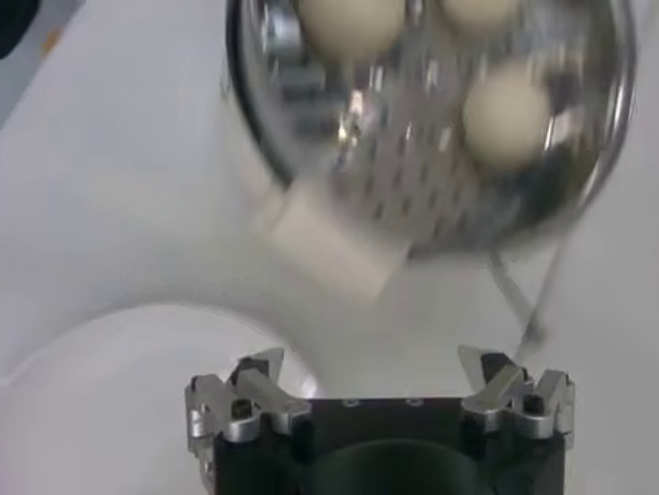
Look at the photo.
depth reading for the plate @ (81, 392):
381 mm
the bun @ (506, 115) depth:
332 mm
